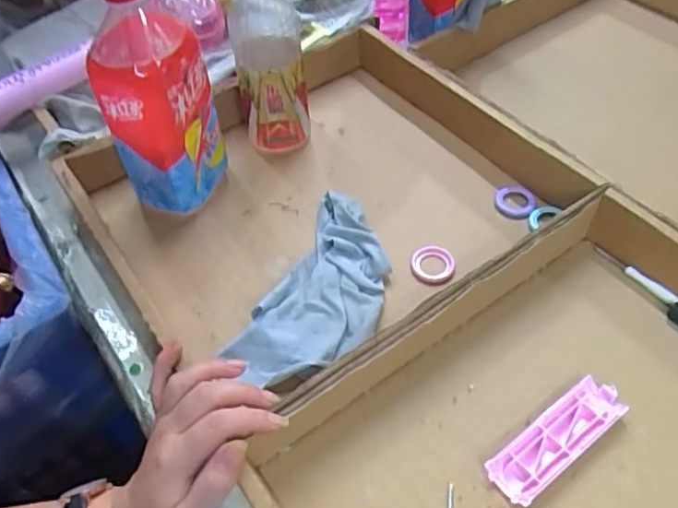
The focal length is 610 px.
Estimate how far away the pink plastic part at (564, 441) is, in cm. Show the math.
Edges: (501, 492), (613, 385)
True size: about 10.8 cm
Apparent size = sqrt((613 - 501)^2 + (492 - 385)^2) = 155 px
Depth = focal length * true size / apparent size = 610 * 10.8 / 155 = 42.5 cm
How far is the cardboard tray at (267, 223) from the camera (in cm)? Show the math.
Edges: (147, 335), (484, 111)
True size: about 37.9 cm
Apparent size = sqrt((484 - 147)^2 + (335 - 111)^2) = 405 px
Depth = focal length * true size / apparent size = 610 * 37.9 / 405 = 57.1 cm
